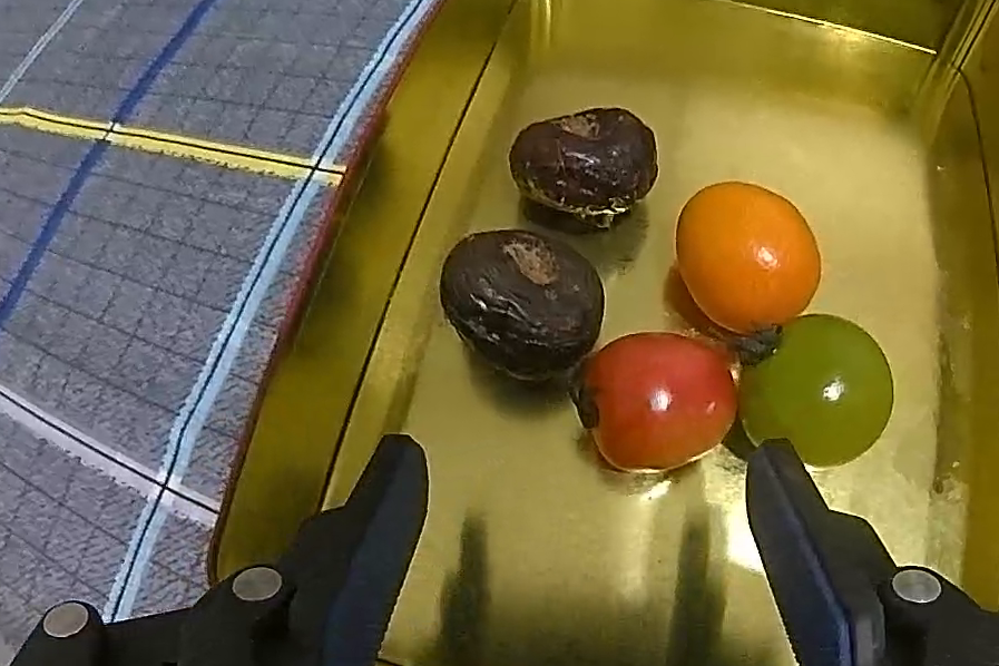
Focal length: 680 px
Q1. For my lab report, what is the width of the red tomato @ column 657, row 394? In cm, please.
A1. about 3.5 cm

Q2. Give the depth of the orange fruit @ column 750, row 258 relative to the camera. In cm, please.
A2. about 15.6 cm

Q3. Distance, the red tomato @ column 657, row 394 to the orange fruit @ column 750, row 258? In cm, please.
A3. about 3.9 cm

